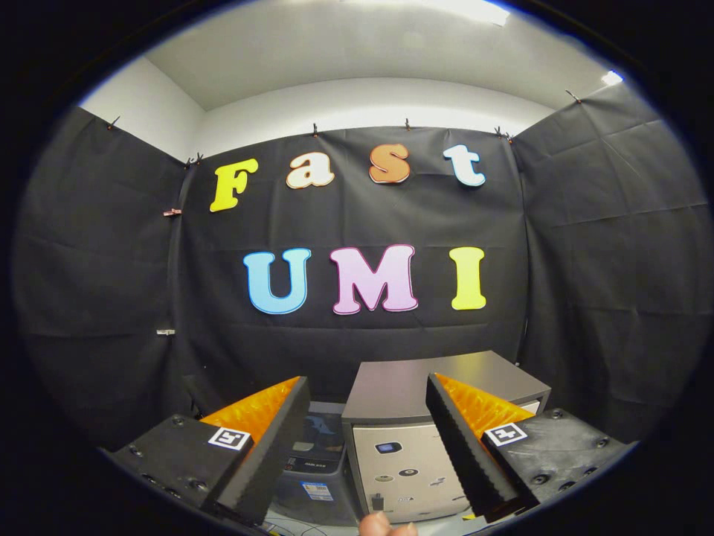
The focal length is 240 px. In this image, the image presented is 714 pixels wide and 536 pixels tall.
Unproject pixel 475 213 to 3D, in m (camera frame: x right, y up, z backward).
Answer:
(0.548, 0.299, -1.017)

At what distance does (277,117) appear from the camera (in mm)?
1200

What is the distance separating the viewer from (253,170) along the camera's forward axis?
1.134m

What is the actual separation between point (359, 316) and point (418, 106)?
1413 mm

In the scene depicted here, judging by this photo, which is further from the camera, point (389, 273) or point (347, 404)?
point (389, 273)

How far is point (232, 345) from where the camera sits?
1008 millimetres

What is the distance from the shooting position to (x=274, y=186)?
1111 mm

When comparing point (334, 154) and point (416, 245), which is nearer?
point (416, 245)

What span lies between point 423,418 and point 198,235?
131.2cm

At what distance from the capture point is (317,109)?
1.185 metres

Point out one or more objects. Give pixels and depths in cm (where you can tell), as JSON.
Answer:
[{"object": "ceiling", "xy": [362, 59]}, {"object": "washing machine", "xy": [407, 416], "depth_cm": 32.3}]

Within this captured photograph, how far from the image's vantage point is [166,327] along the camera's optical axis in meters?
0.954

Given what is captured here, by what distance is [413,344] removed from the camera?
959mm

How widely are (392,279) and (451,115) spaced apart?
1194mm

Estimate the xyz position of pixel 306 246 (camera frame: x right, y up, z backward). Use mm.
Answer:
(-222, 108, -1059)

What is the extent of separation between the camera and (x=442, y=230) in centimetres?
102.0

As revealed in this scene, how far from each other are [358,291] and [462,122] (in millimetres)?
1276

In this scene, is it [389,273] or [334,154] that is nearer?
[389,273]
